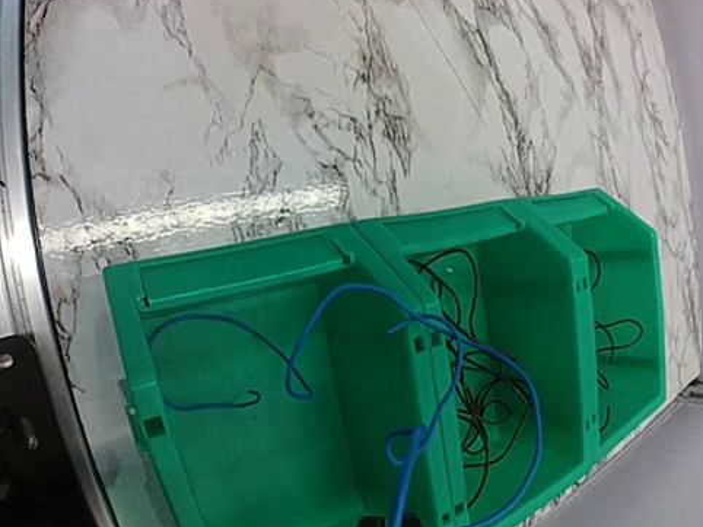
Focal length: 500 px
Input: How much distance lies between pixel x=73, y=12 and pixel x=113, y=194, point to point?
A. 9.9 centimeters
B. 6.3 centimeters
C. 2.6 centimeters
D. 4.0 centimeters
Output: A. 9.9 centimeters
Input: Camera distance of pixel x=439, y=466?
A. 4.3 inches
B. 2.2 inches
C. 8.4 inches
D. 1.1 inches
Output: C. 8.4 inches
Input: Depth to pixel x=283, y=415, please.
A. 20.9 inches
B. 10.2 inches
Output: B. 10.2 inches
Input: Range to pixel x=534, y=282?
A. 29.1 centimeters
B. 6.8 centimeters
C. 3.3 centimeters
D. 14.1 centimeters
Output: A. 29.1 centimeters
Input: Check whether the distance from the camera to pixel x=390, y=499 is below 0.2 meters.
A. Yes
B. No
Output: B. No
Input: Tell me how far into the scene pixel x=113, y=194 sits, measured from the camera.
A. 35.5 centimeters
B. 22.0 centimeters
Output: B. 22.0 centimeters
